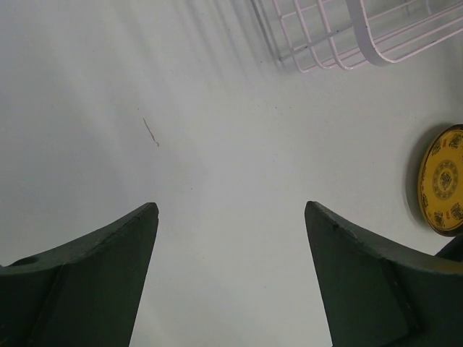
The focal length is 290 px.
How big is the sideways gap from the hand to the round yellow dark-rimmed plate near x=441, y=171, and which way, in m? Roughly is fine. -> right: 0.27
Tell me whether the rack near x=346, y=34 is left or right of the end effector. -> right
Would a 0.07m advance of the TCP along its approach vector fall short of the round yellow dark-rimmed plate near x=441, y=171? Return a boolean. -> True
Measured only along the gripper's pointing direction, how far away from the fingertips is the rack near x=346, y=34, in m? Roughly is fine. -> 0.22
